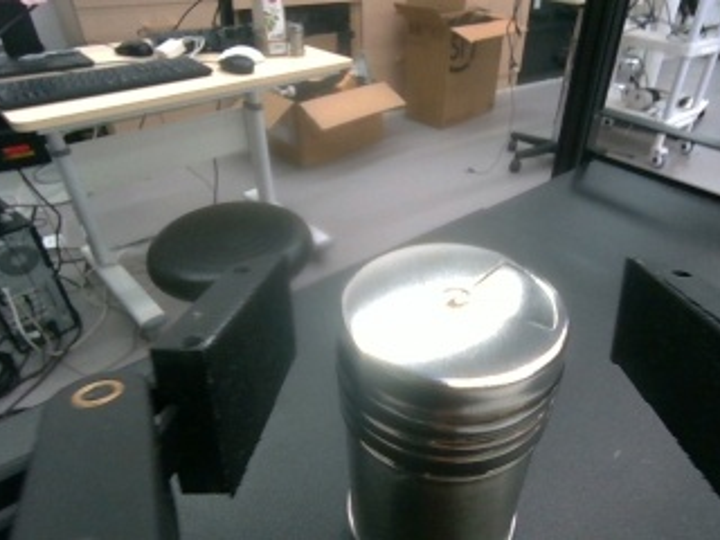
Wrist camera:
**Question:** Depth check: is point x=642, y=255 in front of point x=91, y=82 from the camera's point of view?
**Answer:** Yes.

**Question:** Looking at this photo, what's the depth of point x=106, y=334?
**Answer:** 1433 millimetres.

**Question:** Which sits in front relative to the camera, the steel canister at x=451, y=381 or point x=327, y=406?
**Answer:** The steel canister at x=451, y=381.

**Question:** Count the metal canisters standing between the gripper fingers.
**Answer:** There is one metal canister.

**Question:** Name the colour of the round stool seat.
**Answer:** The stool seat is black.

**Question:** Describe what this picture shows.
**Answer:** A shiny metal canister stands on a dark surface between two black gripper fingers, with a round stool, a desk with a keyboard and cardboard boxes in the background.

